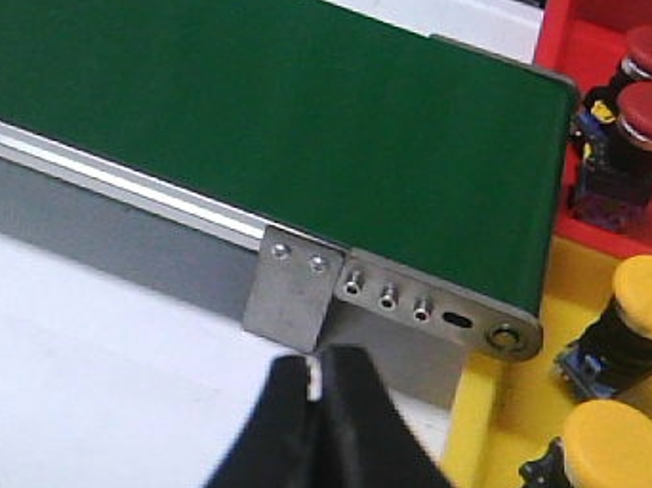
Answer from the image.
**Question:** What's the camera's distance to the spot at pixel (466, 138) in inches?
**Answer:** 16.4 in.

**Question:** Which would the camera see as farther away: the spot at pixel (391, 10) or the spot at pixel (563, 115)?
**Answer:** The spot at pixel (391, 10).

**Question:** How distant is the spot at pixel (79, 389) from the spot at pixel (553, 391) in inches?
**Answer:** 8.0 in.

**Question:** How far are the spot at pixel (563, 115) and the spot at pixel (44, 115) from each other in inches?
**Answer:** 9.2 in.

